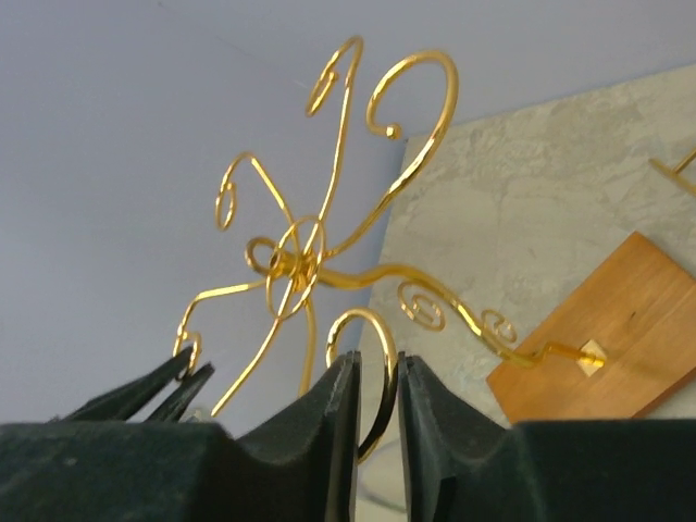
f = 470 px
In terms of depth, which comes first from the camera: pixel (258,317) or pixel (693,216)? pixel (693,216)
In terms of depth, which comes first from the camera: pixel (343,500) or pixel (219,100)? pixel (343,500)
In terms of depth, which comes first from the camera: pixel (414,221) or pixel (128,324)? pixel (128,324)
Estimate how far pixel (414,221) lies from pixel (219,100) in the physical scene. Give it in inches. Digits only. 12.3
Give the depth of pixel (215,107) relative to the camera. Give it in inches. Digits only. 24.9
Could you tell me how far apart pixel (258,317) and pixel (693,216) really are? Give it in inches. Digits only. 20.8
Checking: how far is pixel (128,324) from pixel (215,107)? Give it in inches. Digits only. 11.6
